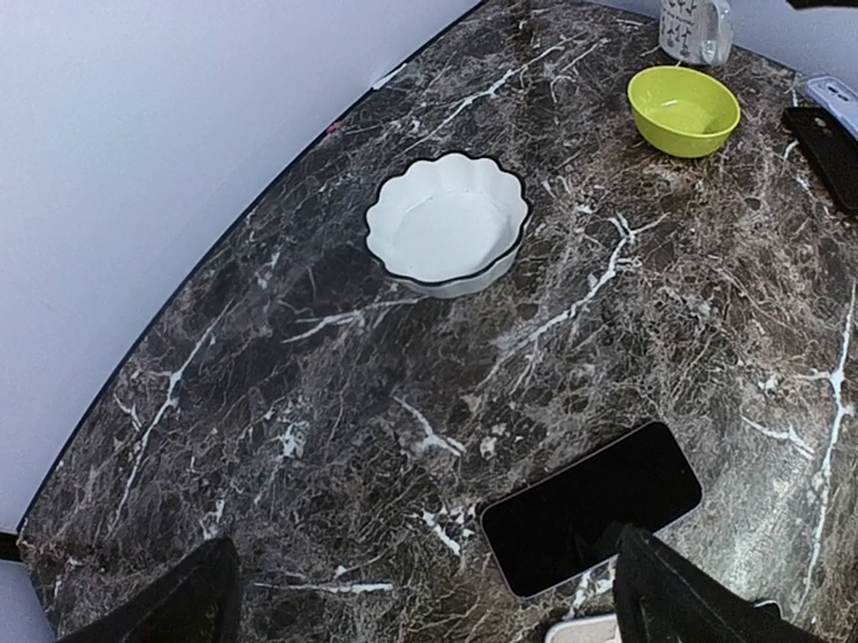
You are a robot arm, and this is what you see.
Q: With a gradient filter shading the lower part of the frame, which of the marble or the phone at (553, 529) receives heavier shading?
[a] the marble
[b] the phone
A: b
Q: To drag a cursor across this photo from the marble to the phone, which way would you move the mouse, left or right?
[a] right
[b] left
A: a
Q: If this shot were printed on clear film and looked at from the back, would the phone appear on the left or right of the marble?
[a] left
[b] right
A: a
